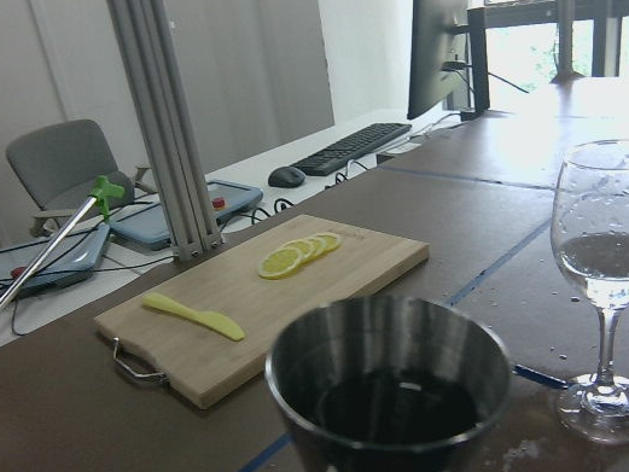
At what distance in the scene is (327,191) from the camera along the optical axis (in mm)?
891

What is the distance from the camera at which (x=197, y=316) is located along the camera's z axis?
0.58 metres

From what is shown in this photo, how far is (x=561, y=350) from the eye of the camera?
46.8 centimetres

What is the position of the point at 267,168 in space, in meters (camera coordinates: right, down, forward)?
(-0.107, -0.154, 1.284)

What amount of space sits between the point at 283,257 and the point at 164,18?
0.30 m

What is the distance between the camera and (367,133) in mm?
1294

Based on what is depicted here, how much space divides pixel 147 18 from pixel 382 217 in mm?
378

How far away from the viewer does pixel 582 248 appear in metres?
0.34

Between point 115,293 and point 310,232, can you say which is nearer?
point 115,293

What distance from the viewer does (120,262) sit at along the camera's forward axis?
2.868 feet

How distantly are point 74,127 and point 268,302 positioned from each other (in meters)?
1.72

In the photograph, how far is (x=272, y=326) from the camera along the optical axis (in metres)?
0.55

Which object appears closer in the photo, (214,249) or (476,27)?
(214,249)

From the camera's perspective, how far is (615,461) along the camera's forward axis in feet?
1.19

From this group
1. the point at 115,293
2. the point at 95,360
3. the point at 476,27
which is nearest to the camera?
the point at 95,360

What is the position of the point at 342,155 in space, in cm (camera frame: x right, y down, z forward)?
(5.8, -17.0, 117.7)

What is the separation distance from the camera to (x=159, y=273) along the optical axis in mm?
705

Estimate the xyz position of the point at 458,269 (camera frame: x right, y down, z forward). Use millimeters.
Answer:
(158, 37, 614)

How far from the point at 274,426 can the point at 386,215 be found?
39.2 cm

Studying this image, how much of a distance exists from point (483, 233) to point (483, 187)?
0.14m

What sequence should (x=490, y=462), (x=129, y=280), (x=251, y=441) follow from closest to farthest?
(x=490, y=462)
(x=251, y=441)
(x=129, y=280)

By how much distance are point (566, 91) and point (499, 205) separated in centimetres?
60.3

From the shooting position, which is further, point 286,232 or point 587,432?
point 286,232
